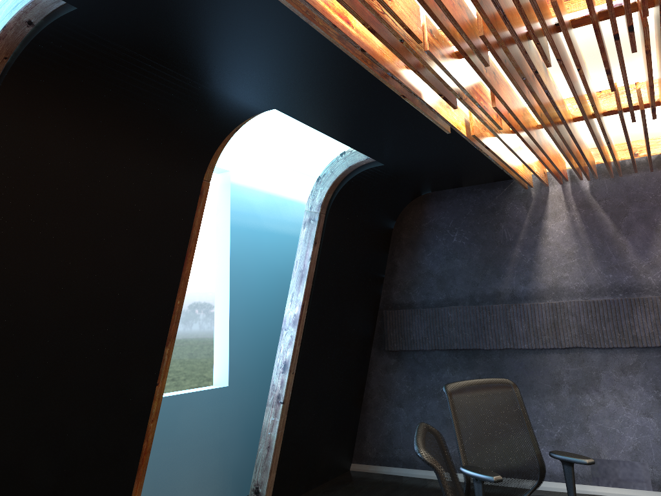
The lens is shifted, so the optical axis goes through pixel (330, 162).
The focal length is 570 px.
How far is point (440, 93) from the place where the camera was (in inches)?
134

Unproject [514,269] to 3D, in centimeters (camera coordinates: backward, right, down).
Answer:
(-603, 196, 113)

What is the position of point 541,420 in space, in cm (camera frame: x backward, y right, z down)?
(-558, 208, 254)

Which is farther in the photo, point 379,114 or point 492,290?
point 492,290

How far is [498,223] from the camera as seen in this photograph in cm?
622

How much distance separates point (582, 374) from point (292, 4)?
486cm

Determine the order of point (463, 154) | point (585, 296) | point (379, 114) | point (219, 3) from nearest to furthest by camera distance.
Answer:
point (219, 3), point (379, 114), point (463, 154), point (585, 296)

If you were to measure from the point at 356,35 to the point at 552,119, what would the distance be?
6.03 ft

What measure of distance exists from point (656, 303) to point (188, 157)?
14.7 feet

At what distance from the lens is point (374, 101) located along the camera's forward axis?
3820 mm

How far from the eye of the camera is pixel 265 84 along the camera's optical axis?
3479 mm

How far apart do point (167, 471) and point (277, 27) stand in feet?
13.3

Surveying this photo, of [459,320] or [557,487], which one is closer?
[557,487]

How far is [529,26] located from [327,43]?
101 centimetres

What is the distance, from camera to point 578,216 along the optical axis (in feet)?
19.1

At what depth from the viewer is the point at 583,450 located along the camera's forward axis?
535 cm

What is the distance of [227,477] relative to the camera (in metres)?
5.44

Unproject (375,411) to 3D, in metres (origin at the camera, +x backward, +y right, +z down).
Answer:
(-6.46, 0.51, 2.83)

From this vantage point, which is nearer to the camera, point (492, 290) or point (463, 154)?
point (463, 154)

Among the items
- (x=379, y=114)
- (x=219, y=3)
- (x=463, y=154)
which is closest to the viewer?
(x=219, y=3)

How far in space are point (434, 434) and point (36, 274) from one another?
225 centimetres

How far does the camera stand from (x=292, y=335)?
5.32m

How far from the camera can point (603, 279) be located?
5.58 metres
